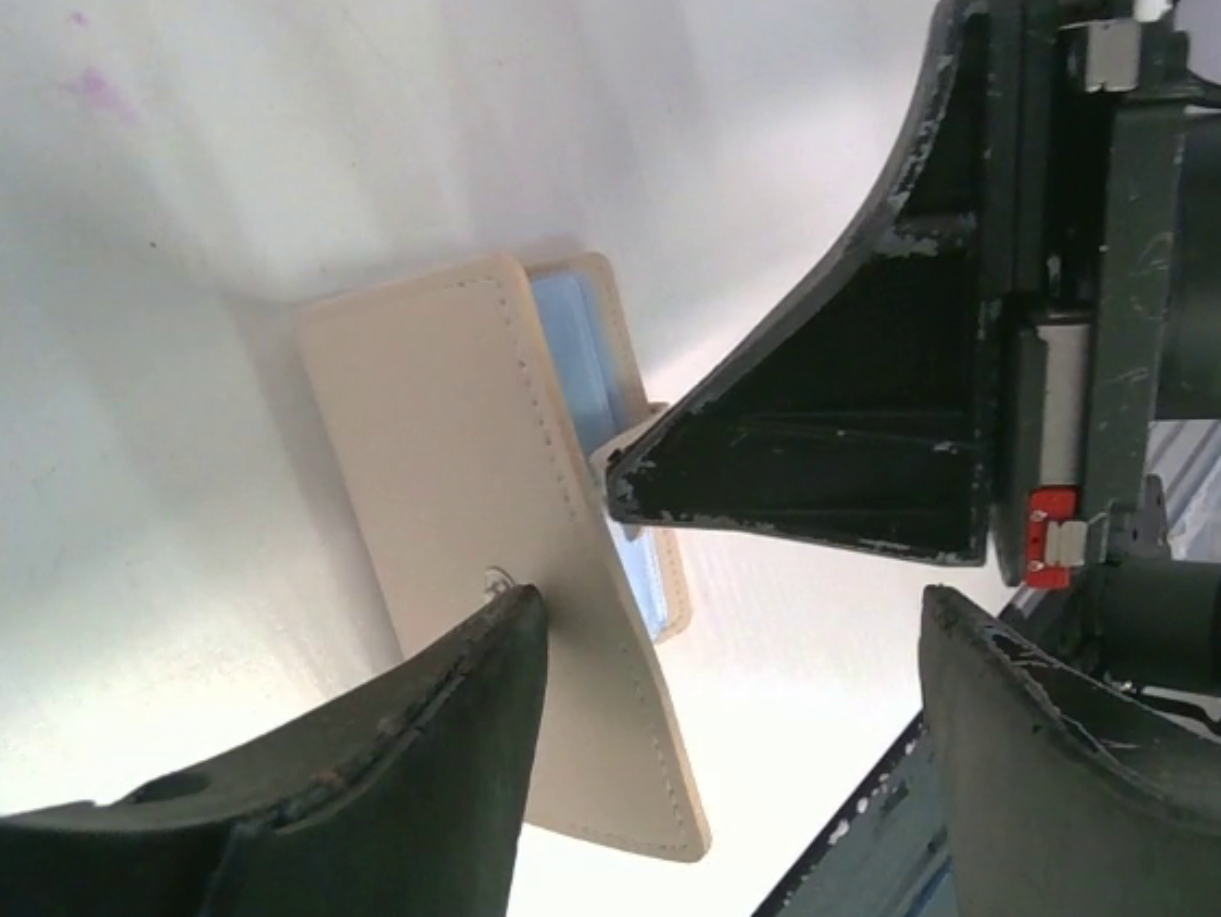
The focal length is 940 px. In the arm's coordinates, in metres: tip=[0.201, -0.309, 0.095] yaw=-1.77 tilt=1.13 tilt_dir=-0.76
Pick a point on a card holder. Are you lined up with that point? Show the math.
Card holder: pixel (470, 359)
Spot straight below the gripper: (437, 572)
Error right in the picture ≈ -0.031 m (measured parallel to the ground, though from here the point appears right of the landing spot)
Error up in the picture ≈ 0.038 m
Picture right, in the arm's axes = (cos(yaw), sin(yaw)) = (cos(-1.77), sin(-1.77)) = (-0.198, -0.980)
Picture up, in the arm's axes = (-sin(yaw), cos(yaw)) = (0.980, -0.198)
Move = error right * picture right + error up * picture up = -0.031 * (-0.198, -0.980) + 0.038 * (0.980, -0.198) = (0.043, 0.023) m
Target = tip + move = (0.201, -0.309) + (0.043, 0.023) = (0.244, -0.286) m
Distance to move = sqrt(0.043^2 + 0.023^2) = 0.049 m
Lined up (within 0.02 m)? 0.049 >= 0.02, so no
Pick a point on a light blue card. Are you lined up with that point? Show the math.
Light blue card: pixel (561, 292)
Spot straight below the gripper: (437, 572)
Error right in the picture ≈ 0.029 m
Error up in the picture ≈ 0.065 m
Picture right, in the arm's axes = (cos(yaw), sin(yaw)) = (cos(-1.77), sin(-1.77)) = (-0.198, -0.980)
Picture up, in the arm's axes = (-sin(yaw), cos(yaw)) = (0.980, -0.198)
Move = error right * picture right + error up * picture up = 0.029 * (-0.198, -0.980) + 0.065 * (0.980, -0.198) = (0.058, -0.041) m
Target = tip + move = (0.201, -0.309) + (0.058, -0.041) = (0.259, -0.350) m
Distance to move = sqrt(0.058^2 + (-0.041)^2) = 0.071 m
Lined up (within 0.02 m)? 0.071 >= 0.02, so no
